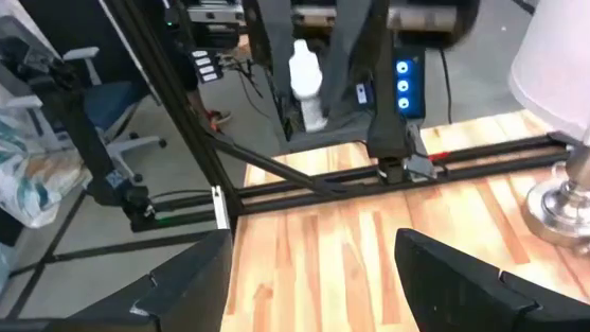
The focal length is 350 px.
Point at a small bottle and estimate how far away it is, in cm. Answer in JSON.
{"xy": [305, 69], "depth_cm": 17.8}
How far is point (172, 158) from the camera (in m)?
2.571
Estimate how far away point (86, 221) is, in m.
2.359
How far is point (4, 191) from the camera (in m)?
2.293
